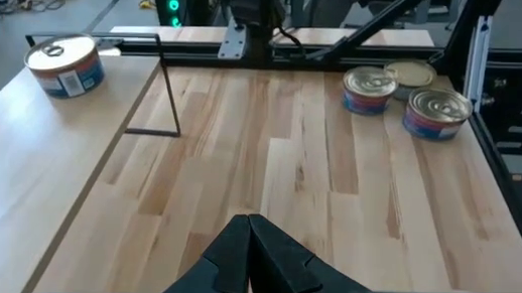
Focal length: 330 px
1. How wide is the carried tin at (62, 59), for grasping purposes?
Something like 7.6 cm.
